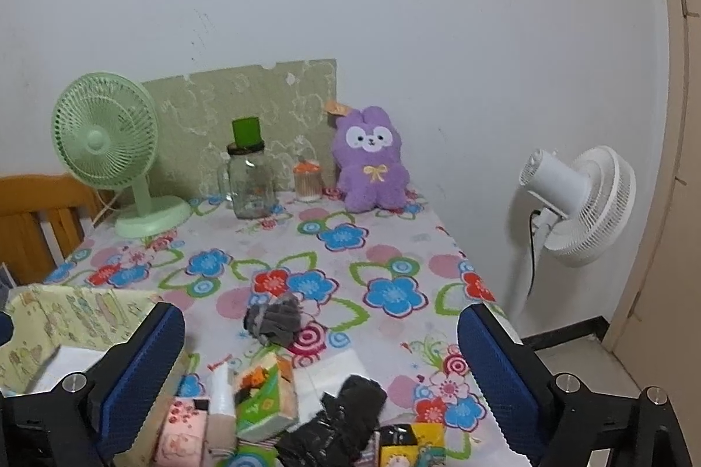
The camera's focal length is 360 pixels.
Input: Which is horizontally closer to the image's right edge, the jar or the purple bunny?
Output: The purple bunny
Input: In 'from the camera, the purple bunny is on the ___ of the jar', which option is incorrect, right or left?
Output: Left
